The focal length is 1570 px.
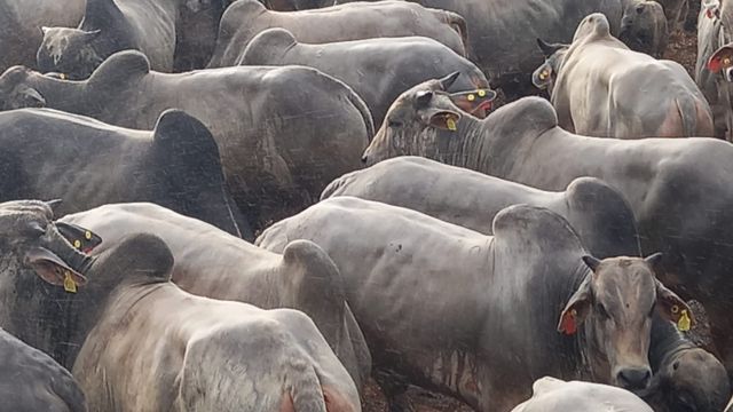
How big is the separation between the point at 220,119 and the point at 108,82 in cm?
83

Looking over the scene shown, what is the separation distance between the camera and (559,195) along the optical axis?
8.60 meters

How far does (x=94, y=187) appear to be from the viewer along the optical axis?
945 centimetres

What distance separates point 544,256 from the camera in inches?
301

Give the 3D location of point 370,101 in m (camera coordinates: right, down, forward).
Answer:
(0.03, -0.75, 11.23)

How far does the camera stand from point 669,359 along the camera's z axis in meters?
7.52

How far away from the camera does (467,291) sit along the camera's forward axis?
779 cm

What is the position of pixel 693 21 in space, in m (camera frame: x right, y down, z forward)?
(3.37, -1.91, 16.23)

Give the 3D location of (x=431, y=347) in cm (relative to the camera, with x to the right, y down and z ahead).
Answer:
(32, 71, 789)

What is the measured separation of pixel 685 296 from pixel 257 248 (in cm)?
260

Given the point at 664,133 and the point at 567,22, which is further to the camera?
the point at 567,22

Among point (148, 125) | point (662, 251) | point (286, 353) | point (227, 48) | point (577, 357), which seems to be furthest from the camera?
point (227, 48)

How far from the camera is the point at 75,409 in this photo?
6.26 meters

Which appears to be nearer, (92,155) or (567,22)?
(92,155)

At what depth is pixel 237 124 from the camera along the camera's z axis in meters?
10.4

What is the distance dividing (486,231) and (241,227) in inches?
65.2

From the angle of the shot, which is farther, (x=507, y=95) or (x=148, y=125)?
(x=507, y=95)

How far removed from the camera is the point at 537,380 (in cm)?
706

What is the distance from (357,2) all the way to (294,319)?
282 inches

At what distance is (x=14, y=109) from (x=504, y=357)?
14.3 ft

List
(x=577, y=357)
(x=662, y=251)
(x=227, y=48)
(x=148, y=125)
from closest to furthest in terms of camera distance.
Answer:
(x=577, y=357) → (x=662, y=251) → (x=148, y=125) → (x=227, y=48)

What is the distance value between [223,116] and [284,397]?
4.80 meters

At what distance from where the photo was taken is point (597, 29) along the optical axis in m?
12.2
